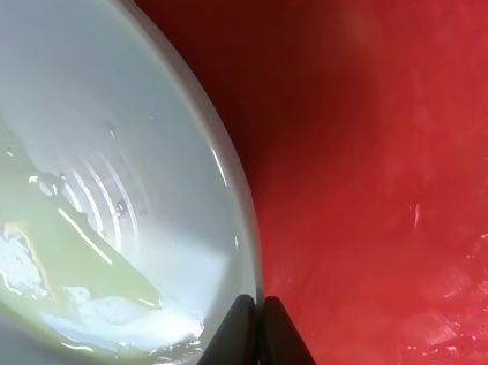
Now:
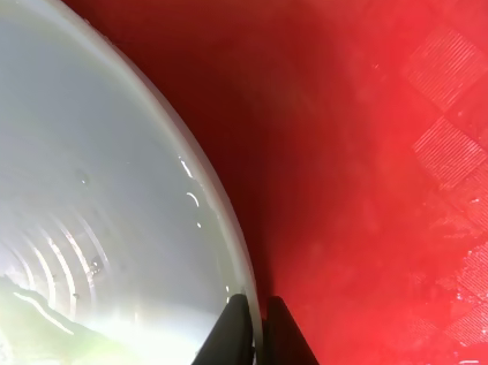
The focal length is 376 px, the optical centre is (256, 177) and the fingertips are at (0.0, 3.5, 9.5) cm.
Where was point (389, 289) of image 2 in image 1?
[432, 239]
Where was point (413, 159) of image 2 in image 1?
[484, 111]
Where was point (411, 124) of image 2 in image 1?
out of view
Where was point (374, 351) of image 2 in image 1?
[405, 297]
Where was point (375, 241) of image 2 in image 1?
[427, 191]
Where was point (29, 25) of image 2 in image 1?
out of view
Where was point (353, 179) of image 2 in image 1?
[416, 125]
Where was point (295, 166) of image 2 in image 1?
[358, 107]
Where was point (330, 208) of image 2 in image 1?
[386, 154]
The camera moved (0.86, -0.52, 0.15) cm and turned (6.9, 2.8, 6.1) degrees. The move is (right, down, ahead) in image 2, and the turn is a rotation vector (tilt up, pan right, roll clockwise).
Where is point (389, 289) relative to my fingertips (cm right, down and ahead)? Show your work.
Same point in image 1: (432, 239)
Lens distortion: small
Without the rotation = (432, 239) rotated by (-6.9, -2.8, -6.1) degrees = (422, 266)
Shift in x = 422 - 389 = 33 px
Pixels from centre = 422 - 256 = 166 px
Depth = (focal length * move right - pixels from centre * move ahead) / shift = (376 * 0.86 - 166 * 0.15) / 33 = (323.36 - 24.9) / 33 = 298.46 / 33 = 9.0 cm
Right of the camera = (x - centre x) * depth / focal length = (389 - 256) * 9.0 / 376 = 3.2 cm
Down from the camera = (y - centre y) * depth / focal length = (289 - 177) * 9.0 / 376 = 2.7 cm
Offset = (right, down, depth) - fingertips = (3.2, 2.7, 9.0) - (0.0, 3.5, 9.5) = (3.2, -0.8, -0.5) cm
If I closed now, would that point be between the fingertips? maybe
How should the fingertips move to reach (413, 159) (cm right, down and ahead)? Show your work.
Same point in image 1: (484, 111)
Lens distortion: small
Without the rotation = (484, 111) rotated by (-6.9, -2.8, -6.1) degrees = (451, 136)
Shift in x = 451 - 413 = 38 px
Pixels from centre = 451 - 256 = 195 px
Depth = (focal length * move right - pixels from centre * move ahead) / shift = (376 * 0.86 - 195 * 0.15) / 38 = (323.36 - 29.25) / 38 = 294.11 / 38 = 7.7 cm
Right of the camera = (x - centre x) * depth / focal length = (413 - 256) * 7.7 / 376 = 3.2 cm
Down from the camera = (y - centre y) * depth / focal length = (159 - 177) * 7.7 / 376 = -0.4 cm
Offset = (right, down, depth) - fingertips = (3.2, -0.4, 7.7) - (0.0, 3.5, 9.5) = (3.2, -3.9, -1.8) cm
If I closed now, would that point be between the fingertips? no
